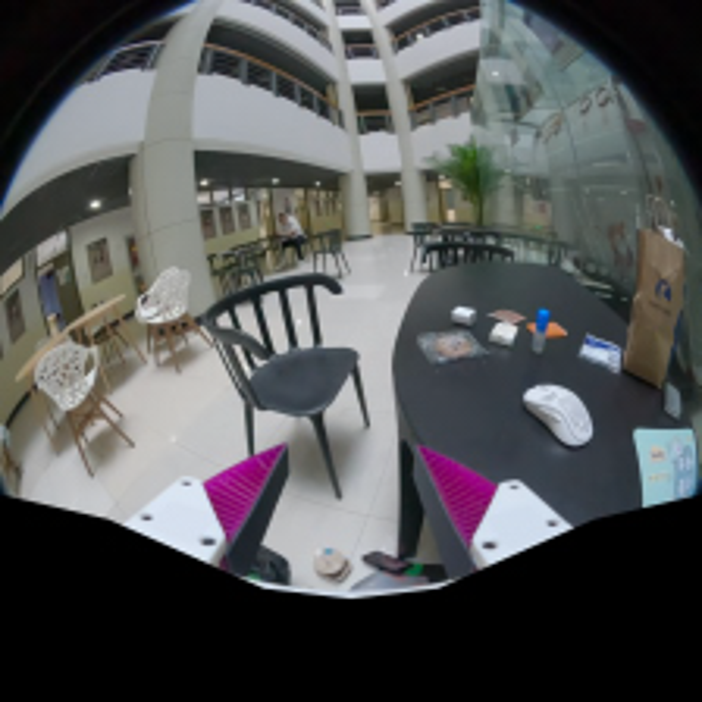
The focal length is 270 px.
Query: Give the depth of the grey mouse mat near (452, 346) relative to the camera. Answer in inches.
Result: I'd say 18.5 in.
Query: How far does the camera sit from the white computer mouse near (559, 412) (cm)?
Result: About 25.9 cm from the camera.
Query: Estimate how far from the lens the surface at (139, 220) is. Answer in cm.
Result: About 221.1 cm.
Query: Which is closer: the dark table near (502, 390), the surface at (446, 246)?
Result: It's the dark table near (502, 390).
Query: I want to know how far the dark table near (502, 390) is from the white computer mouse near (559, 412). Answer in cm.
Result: My estimate is 10.7 cm.
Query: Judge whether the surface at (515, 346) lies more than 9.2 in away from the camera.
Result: yep
